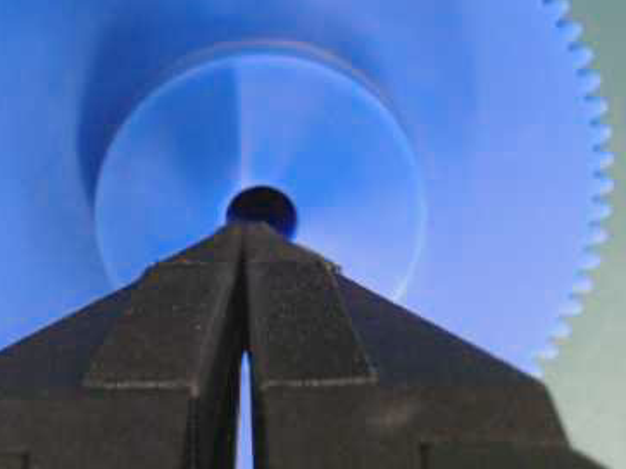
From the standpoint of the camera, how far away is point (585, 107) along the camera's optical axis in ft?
0.63

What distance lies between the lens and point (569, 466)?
83mm

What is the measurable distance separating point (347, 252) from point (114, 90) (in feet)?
0.16

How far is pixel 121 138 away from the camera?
0.18 metres

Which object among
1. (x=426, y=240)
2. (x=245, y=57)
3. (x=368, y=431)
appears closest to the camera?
(x=368, y=431)

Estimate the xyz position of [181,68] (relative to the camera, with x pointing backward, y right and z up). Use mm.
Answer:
(-180, -22, 27)

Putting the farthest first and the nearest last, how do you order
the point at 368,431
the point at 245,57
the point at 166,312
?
1. the point at 245,57
2. the point at 166,312
3. the point at 368,431

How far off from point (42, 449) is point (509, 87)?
0.12 metres

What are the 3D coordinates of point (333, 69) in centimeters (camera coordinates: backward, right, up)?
(-18.0, 0.3, 2.7)

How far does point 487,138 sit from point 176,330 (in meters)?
0.09

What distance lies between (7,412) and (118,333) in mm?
21

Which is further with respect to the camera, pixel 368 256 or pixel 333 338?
pixel 368 256

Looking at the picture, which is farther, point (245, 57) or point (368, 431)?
point (245, 57)

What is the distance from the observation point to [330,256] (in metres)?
0.19

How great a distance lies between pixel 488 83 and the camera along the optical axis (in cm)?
18.9

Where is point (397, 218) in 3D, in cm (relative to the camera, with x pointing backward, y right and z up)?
(-18.8, 1.4, 0.3)

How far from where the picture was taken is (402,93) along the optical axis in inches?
7.41

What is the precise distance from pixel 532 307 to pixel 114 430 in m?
0.13

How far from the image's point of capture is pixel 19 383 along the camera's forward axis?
99mm

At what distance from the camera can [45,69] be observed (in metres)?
0.18

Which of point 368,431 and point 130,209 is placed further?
point 130,209

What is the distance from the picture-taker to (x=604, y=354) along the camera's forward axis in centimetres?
22.2

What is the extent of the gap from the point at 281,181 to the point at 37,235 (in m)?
0.04
